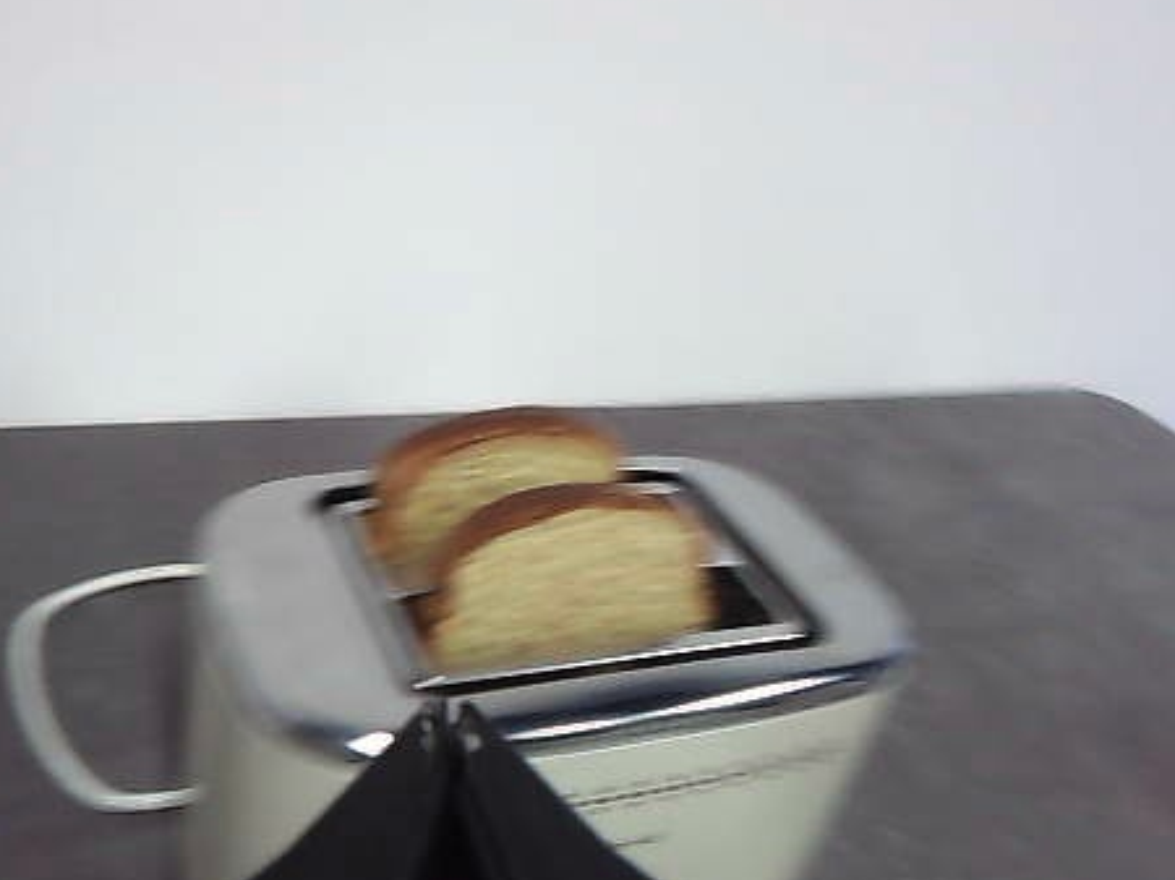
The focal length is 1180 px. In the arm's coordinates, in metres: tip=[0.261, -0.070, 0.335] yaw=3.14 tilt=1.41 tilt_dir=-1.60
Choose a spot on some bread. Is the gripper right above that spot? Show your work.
Bread: at (560, 573)
Spot straight below the gripper: below the image
Offset right in the image ~ 0.054 m
Offset up in the image ~ 0.223 m
Image right, in the arm's axes = (cos(yaw), sin(yaw)) = (cos(3.14), sin(3.14)) = (-1.000, 0.002)
Image up, in the arm's axes = (-sin(yaw), cos(yaw)) = (-0.002, -1.000)
Move = offset right * image right + offset up * image up = 0.054 * (-1.000, 0.002) + 0.223 * (-0.002, -1.000) = (-0.054, -0.223) m
Target = tip + move = (0.261, -0.070) + (-0.054, -0.223) = (0.207, -0.293) m
Length of the move = sqrt((-0.054)**2 + (-0.223)**2) = 0.229 m
Lined up (within 0.02 m)? 0.229 >= 0.02, so no
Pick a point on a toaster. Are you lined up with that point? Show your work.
Toaster: at (708, 748)
Spot straight below the gripper: below the image
Offset right in the image ~ 0.110 m
Offset up in the image ~ 0.197 m
Image right, in the arm's axes = (cos(yaw), sin(yaw)) = (cos(3.14), sin(3.14)) = (-1.000, 0.002)
Image up, in the arm's axes = (-sin(yaw), cos(yaw)) = (-0.002, -1.000)
Move = offset right * image right + offset up * image up = 0.110 * (-1.000, 0.002) + 0.197 * (-0.002, -1.000) = (-0.110, -0.197) m
Target = tip + move = (0.261, -0.070) + (-0.110, -0.197) = (0.151, -0.267) m
Length of the move = sqrt((-0.110)**2 + (-0.197)**2) = 0.226 m
Lined up (within 0.02 m)? 0.226 >= 0.02, so no
